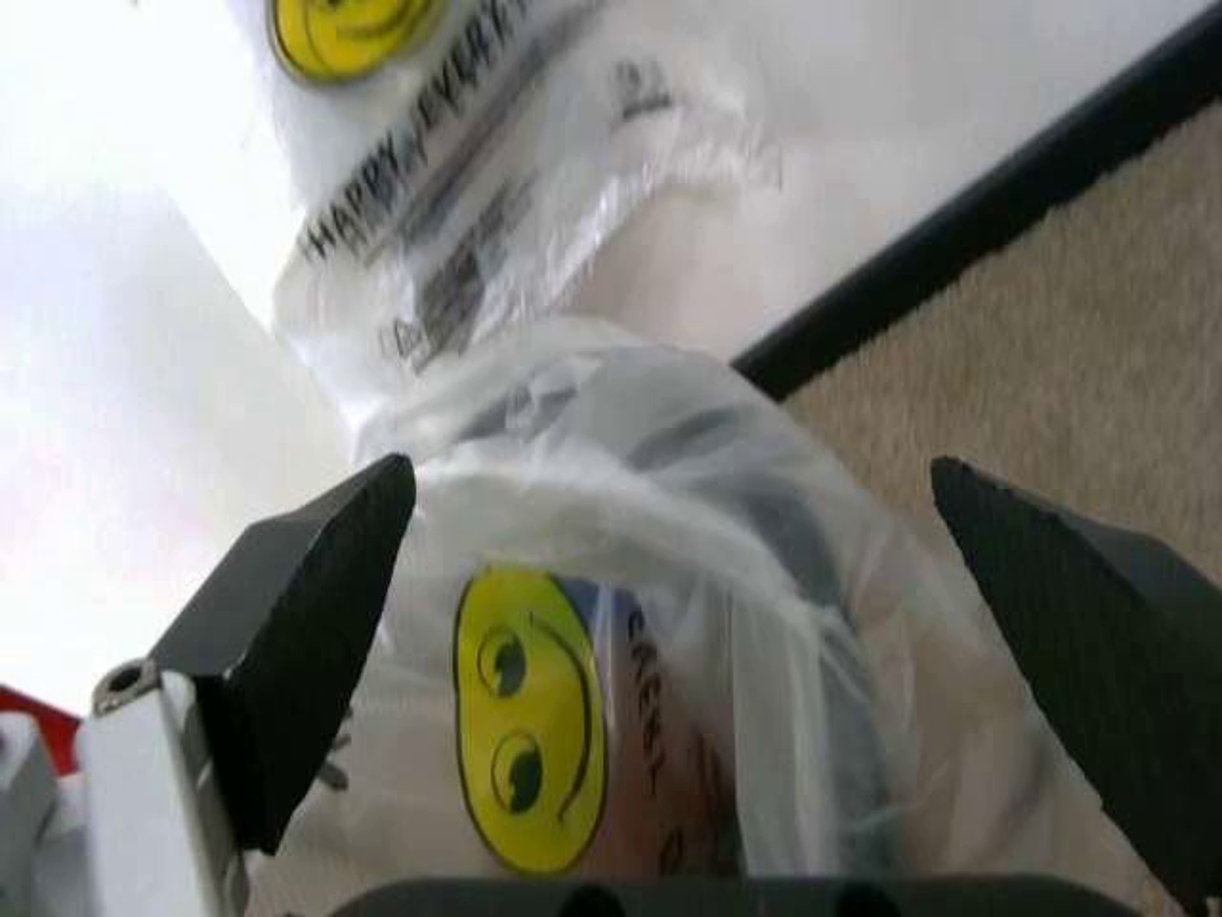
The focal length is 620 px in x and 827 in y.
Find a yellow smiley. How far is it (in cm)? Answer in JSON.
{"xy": [329, 39], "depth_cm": 30.9}
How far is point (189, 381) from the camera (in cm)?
47.4
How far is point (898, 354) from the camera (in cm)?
45.3
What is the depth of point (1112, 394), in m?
0.354
